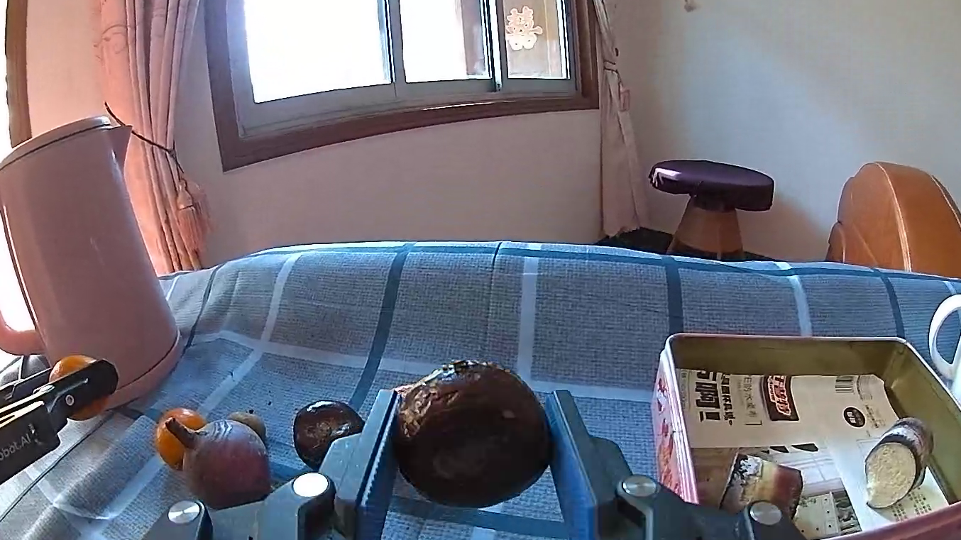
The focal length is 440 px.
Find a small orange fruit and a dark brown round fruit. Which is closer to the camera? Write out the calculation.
Small orange fruit: at (167, 445), depth ≈ 19.9 cm
Dark brown round fruit: at (471, 426), depth ≈ 10.0 cm
Depths: 10.0 < 19.9
Closer to the camera: dark brown round fruit
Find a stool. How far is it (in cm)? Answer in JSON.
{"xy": [720, 189], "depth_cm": 159.1}
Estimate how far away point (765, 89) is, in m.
1.70
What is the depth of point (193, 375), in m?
0.30
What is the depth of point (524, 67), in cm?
181.6
